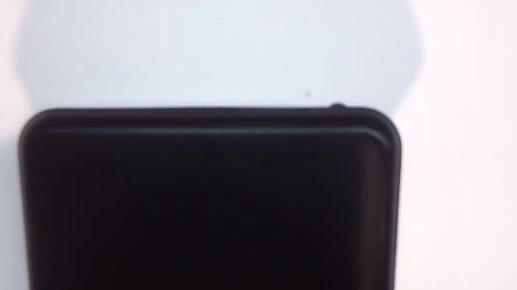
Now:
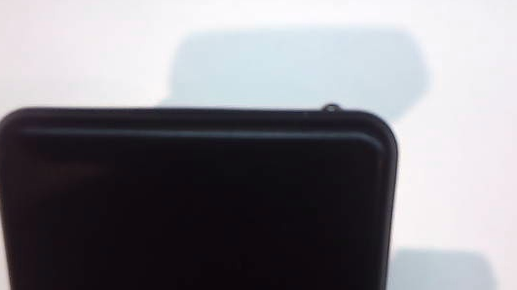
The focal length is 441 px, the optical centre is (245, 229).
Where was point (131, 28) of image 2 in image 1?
out of view
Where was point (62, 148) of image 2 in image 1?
on the gripper
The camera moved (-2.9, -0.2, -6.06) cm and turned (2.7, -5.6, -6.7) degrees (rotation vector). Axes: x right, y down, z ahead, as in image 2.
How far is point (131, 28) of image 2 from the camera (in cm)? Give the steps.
Match in image 1: out of view, so can't triangulate
Depth ≈ 15.9 cm
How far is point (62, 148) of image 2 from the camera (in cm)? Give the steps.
Match in image 1: it moves with the camera, so can't triangulate
Depth ≈ 7.9 cm
